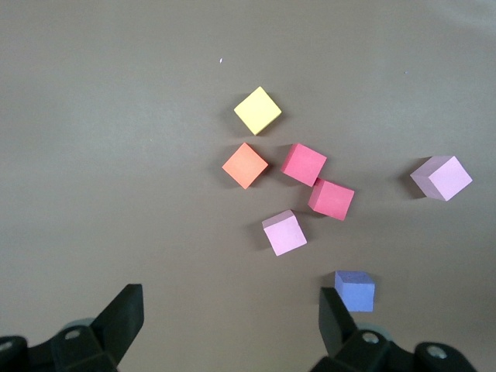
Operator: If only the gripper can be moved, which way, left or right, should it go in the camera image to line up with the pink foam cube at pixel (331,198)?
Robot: right
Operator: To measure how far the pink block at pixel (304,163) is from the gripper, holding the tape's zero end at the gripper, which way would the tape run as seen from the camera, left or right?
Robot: right
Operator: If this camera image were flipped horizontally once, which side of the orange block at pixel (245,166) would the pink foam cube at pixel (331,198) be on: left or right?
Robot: left
